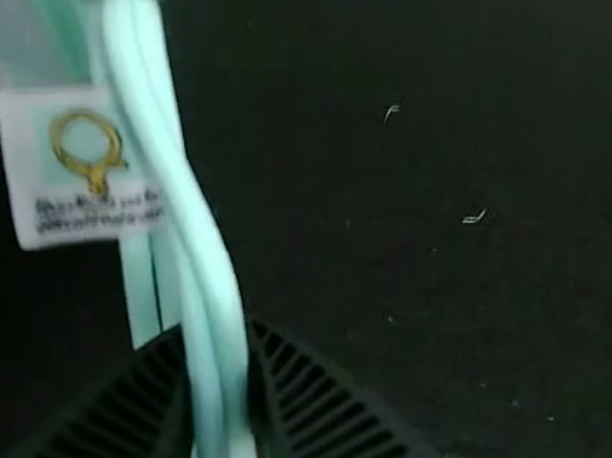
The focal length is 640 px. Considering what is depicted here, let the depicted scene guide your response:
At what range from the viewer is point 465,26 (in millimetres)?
303

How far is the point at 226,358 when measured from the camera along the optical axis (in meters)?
0.117

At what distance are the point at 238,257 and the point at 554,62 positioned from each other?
0.177 meters

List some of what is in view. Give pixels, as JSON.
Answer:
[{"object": "small white label tag", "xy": [84, 183]}]

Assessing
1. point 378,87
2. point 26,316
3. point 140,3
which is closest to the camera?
point 140,3

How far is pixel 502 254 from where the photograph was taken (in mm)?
270

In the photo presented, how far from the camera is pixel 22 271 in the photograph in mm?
231

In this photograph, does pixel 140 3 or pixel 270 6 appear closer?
pixel 140 3

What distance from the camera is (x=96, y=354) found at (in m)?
0.227

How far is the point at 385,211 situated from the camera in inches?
10.47

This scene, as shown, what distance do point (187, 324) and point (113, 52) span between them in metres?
0.049

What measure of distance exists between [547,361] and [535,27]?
15.6 centimetres

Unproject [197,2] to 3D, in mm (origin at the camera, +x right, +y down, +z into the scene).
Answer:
(-47, -99, 278)

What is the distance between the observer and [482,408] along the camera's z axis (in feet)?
0.816

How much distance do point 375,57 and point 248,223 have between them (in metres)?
0.098

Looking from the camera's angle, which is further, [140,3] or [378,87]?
[378,87]

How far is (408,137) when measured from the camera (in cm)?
27.9

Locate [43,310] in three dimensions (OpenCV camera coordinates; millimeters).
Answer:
(-94, 29, 228)
